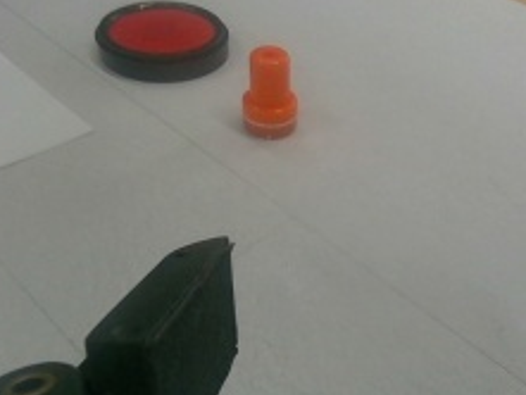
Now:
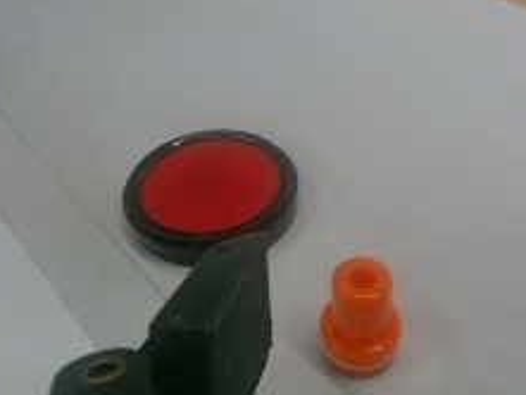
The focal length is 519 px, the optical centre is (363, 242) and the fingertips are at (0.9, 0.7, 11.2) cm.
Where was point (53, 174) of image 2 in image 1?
[33, 25]
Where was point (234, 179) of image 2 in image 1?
[180, 29]
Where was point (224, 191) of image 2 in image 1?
[173, 35]
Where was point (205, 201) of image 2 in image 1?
[158, 38]
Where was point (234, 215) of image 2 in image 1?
[178, 47]
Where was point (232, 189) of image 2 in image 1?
[179, 35]
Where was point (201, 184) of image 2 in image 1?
[154, 29]
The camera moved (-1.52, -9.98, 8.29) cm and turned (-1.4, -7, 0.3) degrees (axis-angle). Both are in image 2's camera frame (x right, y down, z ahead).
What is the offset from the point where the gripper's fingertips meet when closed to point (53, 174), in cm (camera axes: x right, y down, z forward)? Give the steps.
Match in image 1: (33, 25)
Lens distortion: small
Without the rotation = (33, 25) rotated by (1.4, 7, -0.3) degrees = (112, 26)
Shift in y = 26 - 174 = -148 px
Pixels from centre = 26 - 242 = -216 px
Depth = (focal length * move down - pixels from centre * move ahead) / shift = (519 * (-9.98) - (-216) * 8.29) / (-148) = (-5179.62 - (-1790.64)) / (-148) = -3388.98 / (-148) = 22.9 cm
Right of the camera = (x - centre x) * depth / focal length = (53 - 363) * 22.9 / 519 = -13.7 cm
Down from the camera = (y - centre y) * depth / focal length = (174 - 242) * 22.9 / 519 = -3.0 cm
Offset = (right, down, depth) - fingertips = (-13.7, -3.0, 22.9) - (0.9, 0.7, 11.2) = (-14.6, -3.7, 11.7) cm
Would closing now pinch that exact spot? no
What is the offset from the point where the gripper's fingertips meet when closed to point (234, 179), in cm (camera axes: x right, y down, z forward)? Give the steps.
Match in image 1: (180, 29)
Lens distortion: small
Without the rotation = (180, 29) rotated by (1.4, 7, -0.3) degrees = (246, 23)
Shift in y = 23 - 179 = -156 px
Pixels from centre = 23 - 242 = -219 px
Depth = (focal length * move down - pixels from centre * move ahead) / shift = (519 * (-9.98) - (-219) * 8.29) / (-156) = (-5179.62 - (-1815.51)) / (-156) = -3364.11 / (-156) = 21.6 cm
Right of the camera = (x - centre x) * depth / focal length = (234 - 363) * 21.6 / 519 = -5.4 cm
Down from the camera = (y - centre y) * depth / focal length = (179 - 242) * 21.6 / 519 = -2.6 cm
Offset = (right, down, depth) - fingertips = (-5.4, -2.6, 21.6) - (0.9, 0.7, 11.2) = (-6.3, -3.3, 10.4) cm
Would closing now pinch that exact spot? no
